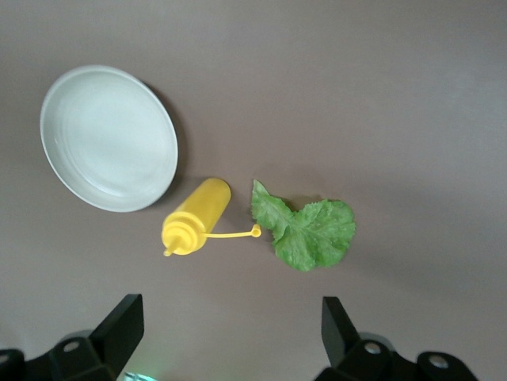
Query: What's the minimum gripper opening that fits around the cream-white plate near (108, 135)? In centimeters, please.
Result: 19.9 centimeters
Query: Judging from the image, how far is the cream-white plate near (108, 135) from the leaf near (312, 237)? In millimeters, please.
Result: Approximately 325 millimeters.
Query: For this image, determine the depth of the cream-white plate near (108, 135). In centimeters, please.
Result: 43.6 centimeters.
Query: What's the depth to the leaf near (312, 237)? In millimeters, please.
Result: Roughly 434 millimeters from the viewpoint.
